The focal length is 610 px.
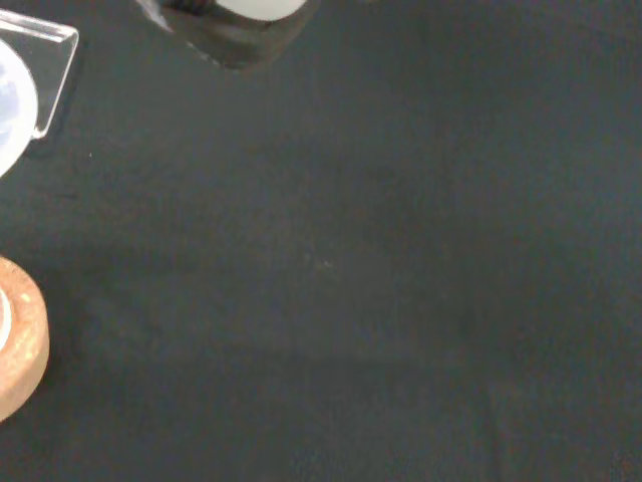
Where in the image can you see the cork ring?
(15, 346)

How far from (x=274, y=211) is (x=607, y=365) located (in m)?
0.24

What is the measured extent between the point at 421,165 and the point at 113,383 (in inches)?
10.31

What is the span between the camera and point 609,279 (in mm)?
448

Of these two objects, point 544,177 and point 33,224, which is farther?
point 544,177

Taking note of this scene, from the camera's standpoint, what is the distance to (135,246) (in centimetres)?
34.4

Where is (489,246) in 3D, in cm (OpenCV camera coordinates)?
(11.5, 0.3, 42.9)

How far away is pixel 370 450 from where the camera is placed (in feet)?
1.06

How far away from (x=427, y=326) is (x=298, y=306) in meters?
0.08

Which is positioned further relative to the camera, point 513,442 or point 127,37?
point 127,37

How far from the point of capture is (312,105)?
0.45 m

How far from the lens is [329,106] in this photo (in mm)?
455

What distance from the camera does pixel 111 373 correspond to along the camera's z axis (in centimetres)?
30.4

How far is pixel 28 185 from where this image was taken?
1.142 feet

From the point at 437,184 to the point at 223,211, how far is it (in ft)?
0.53

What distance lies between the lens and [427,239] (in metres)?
0.41

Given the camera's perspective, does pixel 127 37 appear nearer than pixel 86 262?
No

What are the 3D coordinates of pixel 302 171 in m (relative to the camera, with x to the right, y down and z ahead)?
(-0.014, -0.048, 0.412)
